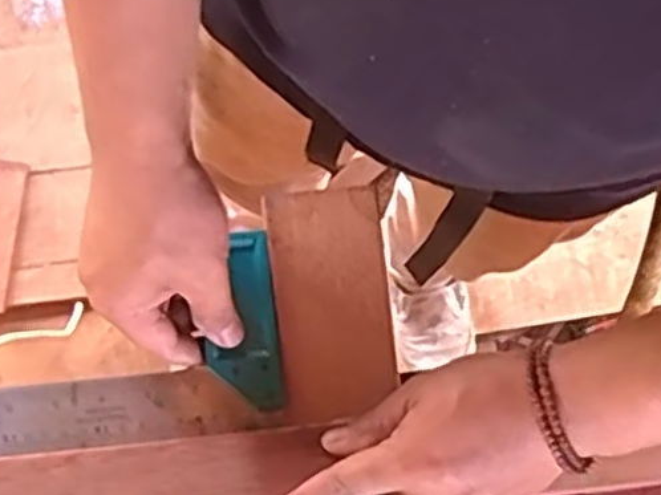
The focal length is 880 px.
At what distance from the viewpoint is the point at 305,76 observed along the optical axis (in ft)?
1.234

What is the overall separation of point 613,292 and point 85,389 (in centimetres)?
98.3

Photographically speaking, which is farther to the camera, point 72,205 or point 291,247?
point 72,205

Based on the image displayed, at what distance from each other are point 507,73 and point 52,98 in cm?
108.2

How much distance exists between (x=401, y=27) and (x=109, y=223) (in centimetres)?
17.9

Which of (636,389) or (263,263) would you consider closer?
(636,389)

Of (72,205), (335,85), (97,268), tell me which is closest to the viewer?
(335,85)

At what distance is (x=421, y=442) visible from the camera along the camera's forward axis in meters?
0.417

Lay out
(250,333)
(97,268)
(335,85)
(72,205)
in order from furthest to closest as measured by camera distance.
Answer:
(72,205)
(250,333)
(97,268)
(335,85)

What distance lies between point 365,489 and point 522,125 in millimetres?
203

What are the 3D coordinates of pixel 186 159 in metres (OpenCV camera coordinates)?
(-0.069, -0.041, 0.419)

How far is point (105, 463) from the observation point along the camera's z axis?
17.78 inches

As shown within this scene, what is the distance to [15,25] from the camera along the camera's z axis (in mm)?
1303

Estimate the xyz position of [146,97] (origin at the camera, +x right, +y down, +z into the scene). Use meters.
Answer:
(-0.083, -0.066, 0.399)

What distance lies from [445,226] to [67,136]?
790 millimetres

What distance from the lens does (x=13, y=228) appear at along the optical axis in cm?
121.9

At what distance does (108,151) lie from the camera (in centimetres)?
40.3

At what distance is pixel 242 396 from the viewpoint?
1.539 ft

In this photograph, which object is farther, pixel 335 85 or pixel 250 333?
pixel 250 333

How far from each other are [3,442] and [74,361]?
75.9cm

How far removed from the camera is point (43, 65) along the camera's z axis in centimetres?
128.1

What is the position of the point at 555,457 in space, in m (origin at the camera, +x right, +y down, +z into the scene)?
(0.105, 0.099, 0.417)

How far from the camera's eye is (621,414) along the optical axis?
395mm
